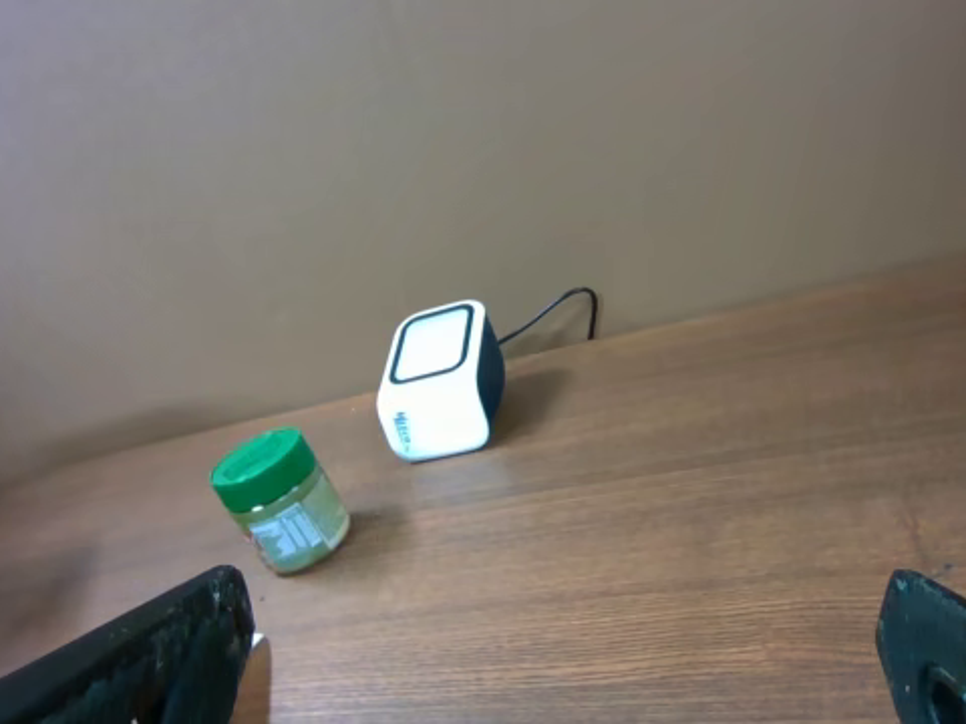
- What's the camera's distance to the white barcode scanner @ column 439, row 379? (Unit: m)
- 0.516 metres
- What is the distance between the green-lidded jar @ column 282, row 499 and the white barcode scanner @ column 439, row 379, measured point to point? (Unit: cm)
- 14.5 centimetres
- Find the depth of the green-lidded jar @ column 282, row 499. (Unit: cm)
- 43.1 centimetres
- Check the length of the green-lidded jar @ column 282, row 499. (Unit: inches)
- 3.8 inches
